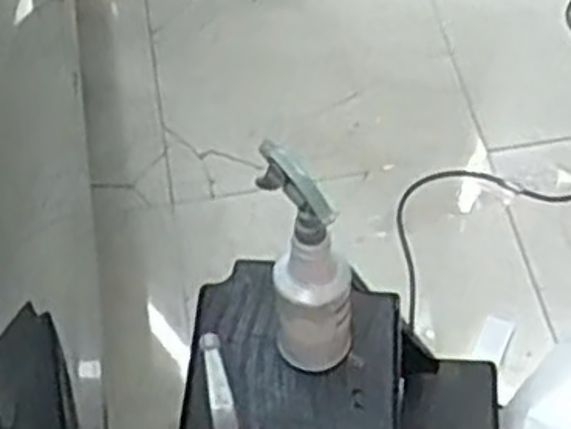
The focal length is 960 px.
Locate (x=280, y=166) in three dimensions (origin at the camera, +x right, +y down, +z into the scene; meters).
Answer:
(-0.005, -0.046, 0.941)

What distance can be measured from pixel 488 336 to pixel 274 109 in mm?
665

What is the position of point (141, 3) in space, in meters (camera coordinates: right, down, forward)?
(-0.336, -0.489, 2.287)

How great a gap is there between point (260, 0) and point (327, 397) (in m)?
1.27

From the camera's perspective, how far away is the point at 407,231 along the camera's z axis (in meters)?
1.92

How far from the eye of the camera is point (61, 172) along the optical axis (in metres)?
1.79

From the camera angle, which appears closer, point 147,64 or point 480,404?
point 480,404

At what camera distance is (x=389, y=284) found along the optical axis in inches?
72.21

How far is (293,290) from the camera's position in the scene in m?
1.03

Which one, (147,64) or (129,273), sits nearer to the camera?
(129,273)

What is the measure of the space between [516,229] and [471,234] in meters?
0.09

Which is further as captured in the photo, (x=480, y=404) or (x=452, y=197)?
(x=452, y=197)

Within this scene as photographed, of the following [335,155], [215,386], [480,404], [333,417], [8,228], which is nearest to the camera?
[215,386]

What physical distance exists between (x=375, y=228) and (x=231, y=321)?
0.74 m

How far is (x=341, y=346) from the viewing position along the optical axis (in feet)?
3.80

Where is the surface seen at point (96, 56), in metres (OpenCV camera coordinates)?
(-0.404, -0.336, 2.087)

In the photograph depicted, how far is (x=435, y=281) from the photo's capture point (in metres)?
1.84

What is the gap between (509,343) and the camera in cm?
174.1

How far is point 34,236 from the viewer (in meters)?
1.65

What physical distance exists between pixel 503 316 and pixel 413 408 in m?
0.45

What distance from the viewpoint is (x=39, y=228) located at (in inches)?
65.54

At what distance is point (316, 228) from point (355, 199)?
3.177 feet

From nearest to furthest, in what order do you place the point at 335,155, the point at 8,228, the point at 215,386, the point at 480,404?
the point at 215,386 < the point at 480,404 < the point at 8,228 < the point at 335,155
